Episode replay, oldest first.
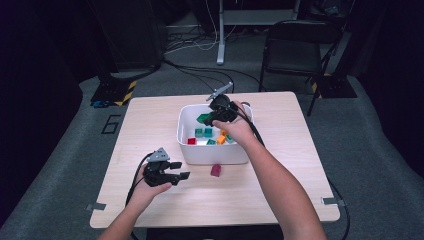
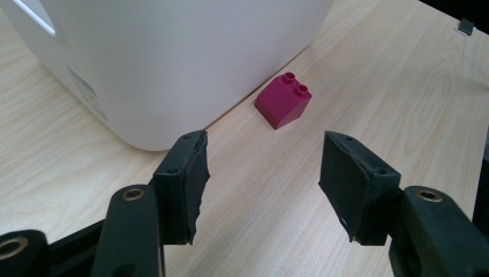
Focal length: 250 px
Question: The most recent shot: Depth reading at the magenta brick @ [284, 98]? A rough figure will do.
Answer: Roughly 21 cm.

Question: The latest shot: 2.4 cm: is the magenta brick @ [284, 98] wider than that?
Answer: Yes.

